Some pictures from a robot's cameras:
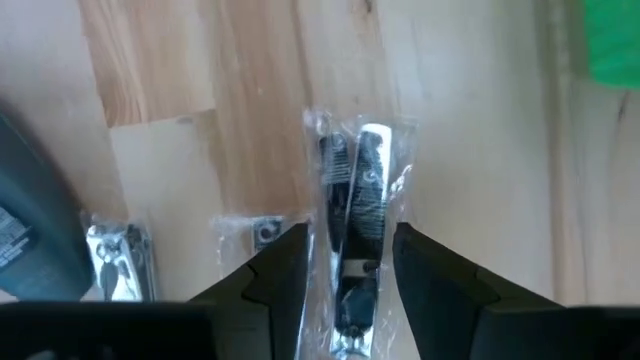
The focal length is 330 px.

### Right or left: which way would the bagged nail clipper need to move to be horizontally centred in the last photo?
right

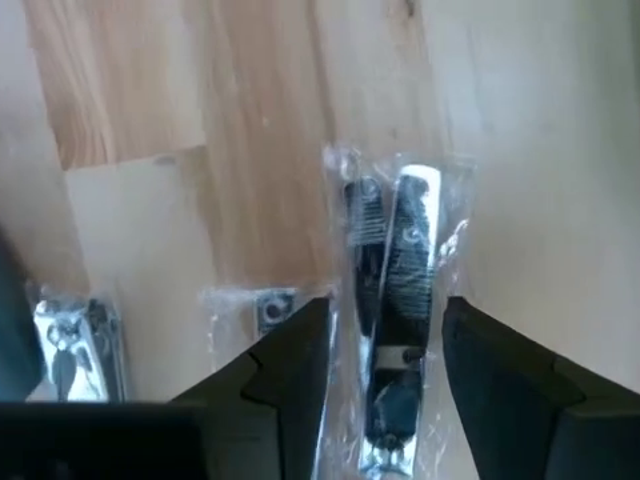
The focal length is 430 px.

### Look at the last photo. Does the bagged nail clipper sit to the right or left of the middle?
left

